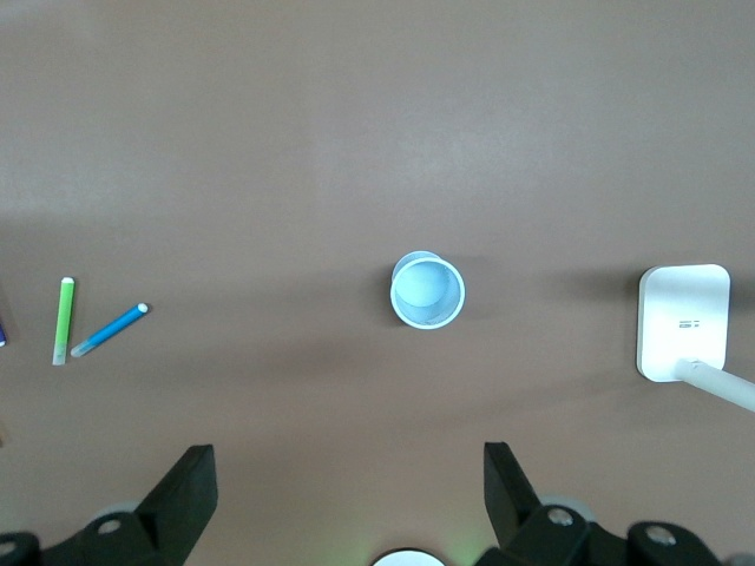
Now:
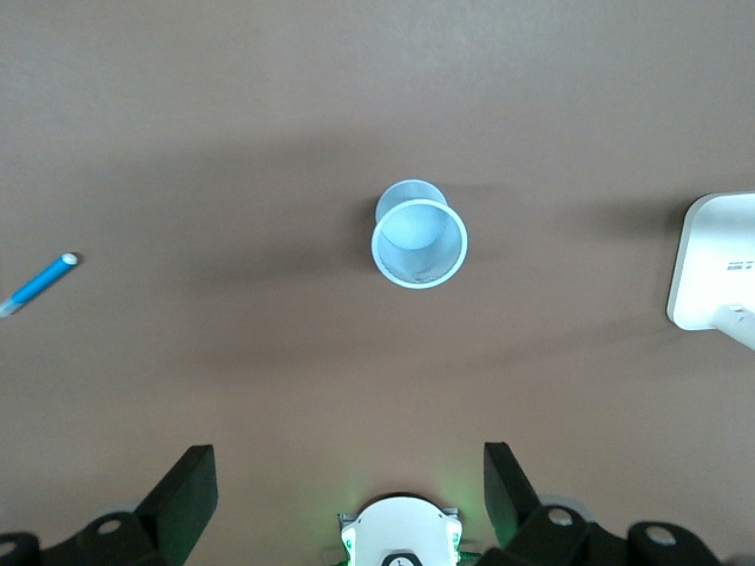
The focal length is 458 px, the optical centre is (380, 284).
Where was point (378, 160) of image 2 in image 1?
[394, 235]
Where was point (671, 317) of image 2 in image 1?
[641, 370]
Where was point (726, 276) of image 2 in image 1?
[679, 332]
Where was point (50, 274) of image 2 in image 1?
[124, 320]
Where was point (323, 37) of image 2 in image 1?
[358, 147]
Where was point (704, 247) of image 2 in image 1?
[658, 308]
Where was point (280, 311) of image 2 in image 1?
[309, 359]
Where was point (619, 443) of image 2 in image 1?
[613, 498]
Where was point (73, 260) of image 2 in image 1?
[145, 308]
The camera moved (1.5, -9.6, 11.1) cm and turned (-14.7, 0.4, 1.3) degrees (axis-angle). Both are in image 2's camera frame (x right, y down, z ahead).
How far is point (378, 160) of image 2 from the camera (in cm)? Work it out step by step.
Same point in image 1: (394, 235)
Lens distortion: small
Without the rotation = (394, 235) rotated by (14.7, -0.4, -1.3) degrees = (389, 110)
Disparity in y = 110 - 160 = -50 px
Pixels from centre = 110 - 284 = -174 px
Depth = (focal length · move down - pixels from centre · move ahead) / disparity = (458 · (-9.6) - (-174) · 11.1) / (-50) = (-4396.8 - (-1931.4)) / (-50) = -2465.4 / (-50) = 49.3 cm
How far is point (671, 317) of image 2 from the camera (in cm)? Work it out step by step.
Same point in image 1: (641, 370)
Lens distortion: small
Without the rotation = (641, 370) rotated by (14.7, -0.4, -1.3) degrees = (634, 246)
Disparity in y = 246 - 317 = -71 px
Pixels from centre = 246 - 284 = -38 px
Depth = (focal length · move down - pixels from centre · move ahead) / disparity = (458 · (-9.6) - (-38) · 11.1) / (-71) = (-4396.8 - (-421.8)) / (-71) = -3975 / (-71) = 56.0 cm
